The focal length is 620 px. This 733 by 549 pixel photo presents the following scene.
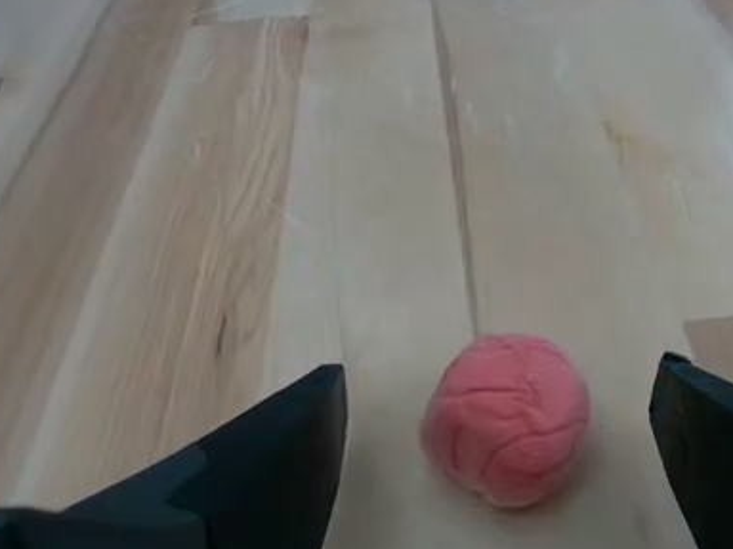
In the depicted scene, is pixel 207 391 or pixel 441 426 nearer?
pixel 441 426

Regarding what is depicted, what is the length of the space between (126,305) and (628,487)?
114 mm

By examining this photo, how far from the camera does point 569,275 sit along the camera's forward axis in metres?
0.14

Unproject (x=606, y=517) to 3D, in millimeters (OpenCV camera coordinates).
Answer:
(41, 42, 101)

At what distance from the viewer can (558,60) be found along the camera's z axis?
191mm

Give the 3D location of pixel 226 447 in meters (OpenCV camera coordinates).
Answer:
(-0.016, 0.020, 0.075)

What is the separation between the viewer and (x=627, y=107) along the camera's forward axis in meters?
0.17

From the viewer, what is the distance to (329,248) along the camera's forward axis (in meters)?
0.15

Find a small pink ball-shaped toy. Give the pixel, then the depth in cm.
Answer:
(508, 418), 9.6 cm

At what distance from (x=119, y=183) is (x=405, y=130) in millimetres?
80

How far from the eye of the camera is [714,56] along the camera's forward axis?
7.17 inches

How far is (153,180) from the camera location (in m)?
0.18

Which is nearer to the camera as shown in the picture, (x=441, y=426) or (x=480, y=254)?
(x=441, y=426)

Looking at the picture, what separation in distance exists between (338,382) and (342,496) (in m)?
0.02

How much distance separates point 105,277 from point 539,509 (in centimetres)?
11.2

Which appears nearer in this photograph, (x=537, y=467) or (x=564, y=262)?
(x=537, y=467)

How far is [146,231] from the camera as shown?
16.4 cm

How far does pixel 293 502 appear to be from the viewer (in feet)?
0.26
